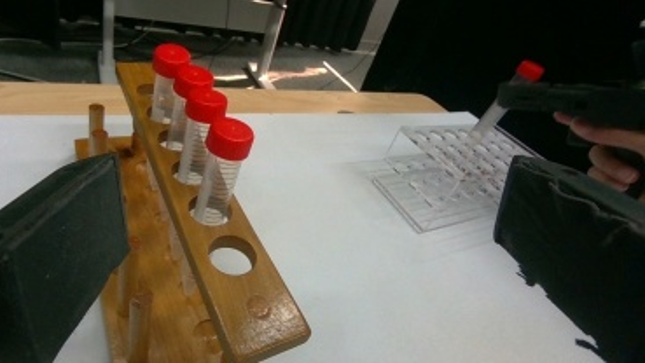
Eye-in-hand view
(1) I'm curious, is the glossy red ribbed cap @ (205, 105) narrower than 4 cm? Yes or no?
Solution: Yes.
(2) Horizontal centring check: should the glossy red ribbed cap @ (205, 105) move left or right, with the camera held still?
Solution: Right.
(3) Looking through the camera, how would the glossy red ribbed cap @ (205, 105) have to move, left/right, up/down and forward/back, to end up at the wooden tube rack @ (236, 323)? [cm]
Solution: 1.9 cm to the right; 9.1 cm down; 3.7 cm back.
